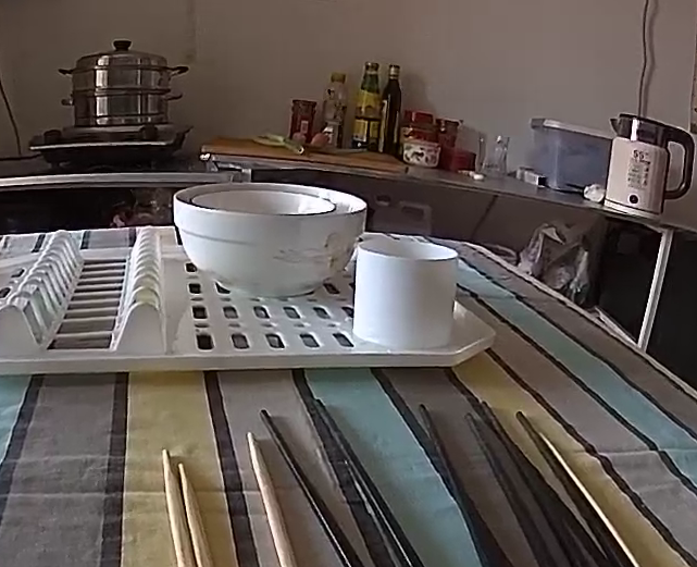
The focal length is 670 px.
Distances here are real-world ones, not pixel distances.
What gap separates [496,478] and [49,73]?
1.761 m

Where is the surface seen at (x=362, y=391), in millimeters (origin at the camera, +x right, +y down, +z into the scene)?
(8, 62, 383)

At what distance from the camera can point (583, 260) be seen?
176.8 centimetres

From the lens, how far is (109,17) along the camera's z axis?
167.1 cm

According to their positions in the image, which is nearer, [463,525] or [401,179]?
[463,525]

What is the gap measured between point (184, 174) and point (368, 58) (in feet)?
2.286

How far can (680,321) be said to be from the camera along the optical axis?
1.776 m

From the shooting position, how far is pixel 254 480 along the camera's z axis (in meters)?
0.280

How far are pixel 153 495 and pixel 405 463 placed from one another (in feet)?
0.395

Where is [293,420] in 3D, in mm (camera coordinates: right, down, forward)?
(-28, 70, 337)

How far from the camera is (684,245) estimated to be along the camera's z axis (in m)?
1.744

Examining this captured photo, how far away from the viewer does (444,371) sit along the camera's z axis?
0.431m

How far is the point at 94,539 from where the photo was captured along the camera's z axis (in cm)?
22.5

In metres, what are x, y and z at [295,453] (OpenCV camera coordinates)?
(-0.025, 0.079, 0.304)

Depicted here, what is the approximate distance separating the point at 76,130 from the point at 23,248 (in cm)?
88.3

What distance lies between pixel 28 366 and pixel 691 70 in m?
2.038

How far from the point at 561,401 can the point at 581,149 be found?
4.483 feet

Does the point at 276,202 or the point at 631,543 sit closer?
the point at 631,543

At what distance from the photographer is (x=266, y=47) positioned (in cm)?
174.3

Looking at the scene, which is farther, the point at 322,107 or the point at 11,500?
the point at 322,107

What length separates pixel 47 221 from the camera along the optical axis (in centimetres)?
145.6

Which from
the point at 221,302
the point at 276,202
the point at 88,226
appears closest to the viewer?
the point at 221,302

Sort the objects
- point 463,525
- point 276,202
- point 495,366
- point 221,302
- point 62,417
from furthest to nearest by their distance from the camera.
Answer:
point 276,202, point 221,302, point 495,366, point 62,417, point 463,525
